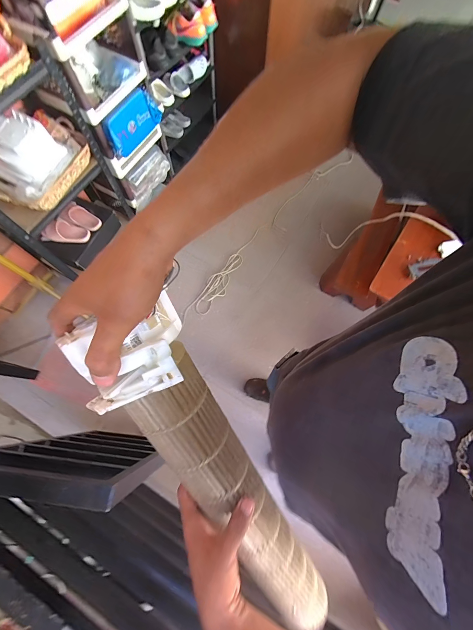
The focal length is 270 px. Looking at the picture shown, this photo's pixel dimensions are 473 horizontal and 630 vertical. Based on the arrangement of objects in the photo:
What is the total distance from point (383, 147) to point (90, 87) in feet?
4.19

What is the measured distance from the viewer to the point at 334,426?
0.30m

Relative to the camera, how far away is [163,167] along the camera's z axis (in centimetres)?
145.6

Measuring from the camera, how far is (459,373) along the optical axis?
0.652ft

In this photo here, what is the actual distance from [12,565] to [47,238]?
1.30m

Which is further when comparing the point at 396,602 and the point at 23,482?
the point at 23,482

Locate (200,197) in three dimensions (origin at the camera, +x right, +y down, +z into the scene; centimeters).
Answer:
(-2.9, -9.7, 22.5)

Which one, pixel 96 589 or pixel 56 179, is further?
pixel 56 179

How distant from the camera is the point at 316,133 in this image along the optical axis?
262mm

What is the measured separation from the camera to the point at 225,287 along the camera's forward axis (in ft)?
5.19

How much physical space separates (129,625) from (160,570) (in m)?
0.22

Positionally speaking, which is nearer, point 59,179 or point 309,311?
point 59,179

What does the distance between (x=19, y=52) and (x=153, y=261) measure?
1015 millimetres

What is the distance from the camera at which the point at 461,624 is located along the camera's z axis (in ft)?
0.54

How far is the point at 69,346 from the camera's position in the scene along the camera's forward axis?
0.24m

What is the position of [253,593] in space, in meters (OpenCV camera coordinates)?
(0.029, 0.470, 0.459)

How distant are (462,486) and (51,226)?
166.9 centimetres

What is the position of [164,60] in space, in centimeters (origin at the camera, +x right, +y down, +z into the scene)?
(-31.2, -110.8, 118.7)

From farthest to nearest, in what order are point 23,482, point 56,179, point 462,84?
point 56,179 > point 23,482 > point 462,84

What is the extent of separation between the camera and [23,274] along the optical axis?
4.228ft

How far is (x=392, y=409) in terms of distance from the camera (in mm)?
244

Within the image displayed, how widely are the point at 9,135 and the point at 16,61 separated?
0.900ft

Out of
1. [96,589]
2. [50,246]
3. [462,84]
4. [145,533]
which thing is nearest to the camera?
[462,84]
